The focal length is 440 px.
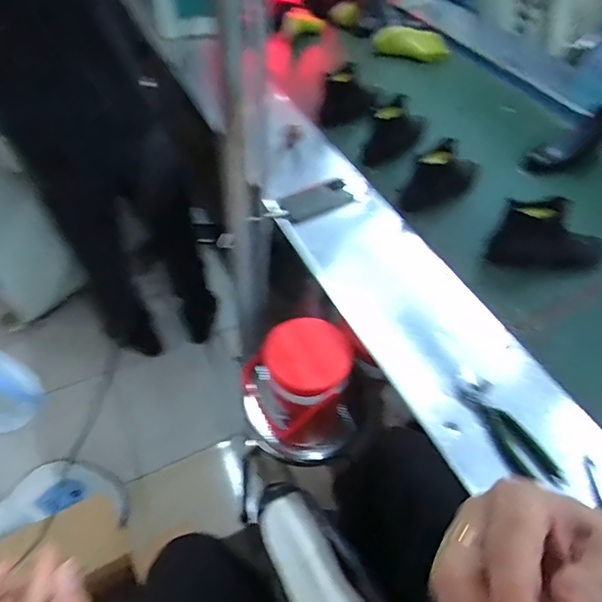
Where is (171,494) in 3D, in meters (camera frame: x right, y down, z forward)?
(-0.369, 0.548, 1.260)

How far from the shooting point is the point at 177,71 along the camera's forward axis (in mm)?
1373

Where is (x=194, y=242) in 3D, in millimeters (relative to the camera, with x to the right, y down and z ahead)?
(-349, -192, 1454)

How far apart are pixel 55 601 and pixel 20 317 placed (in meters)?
1.62

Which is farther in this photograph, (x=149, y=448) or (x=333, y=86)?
(x=149, y=448)

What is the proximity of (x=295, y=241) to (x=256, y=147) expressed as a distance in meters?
0.38

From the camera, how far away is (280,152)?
1126 millimetres

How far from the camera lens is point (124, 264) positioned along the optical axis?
4.712 feet

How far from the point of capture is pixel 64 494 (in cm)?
123.0

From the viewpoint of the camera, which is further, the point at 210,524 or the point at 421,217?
the point at 210,524

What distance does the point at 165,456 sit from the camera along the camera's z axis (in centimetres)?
156.9

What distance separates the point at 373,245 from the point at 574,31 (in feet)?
4.00

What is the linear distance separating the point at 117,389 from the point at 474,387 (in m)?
1.26

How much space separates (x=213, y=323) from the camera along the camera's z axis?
5.286ft

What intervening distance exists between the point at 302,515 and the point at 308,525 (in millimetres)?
10

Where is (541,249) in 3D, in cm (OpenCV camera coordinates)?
(46.0, -9.9, 85.0)

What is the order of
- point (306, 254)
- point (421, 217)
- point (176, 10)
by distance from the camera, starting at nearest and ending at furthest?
1. point (306, 254)
2. point (421, 217)
3. point (176, 10)

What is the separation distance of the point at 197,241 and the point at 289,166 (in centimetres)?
47.7

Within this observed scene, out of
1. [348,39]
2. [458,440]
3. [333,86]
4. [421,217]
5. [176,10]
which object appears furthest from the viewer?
[348,39]

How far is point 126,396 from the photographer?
154.7cm

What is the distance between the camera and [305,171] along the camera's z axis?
1130 millimetres

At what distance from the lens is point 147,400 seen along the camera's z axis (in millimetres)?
1572

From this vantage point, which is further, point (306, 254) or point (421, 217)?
point (421, 217)
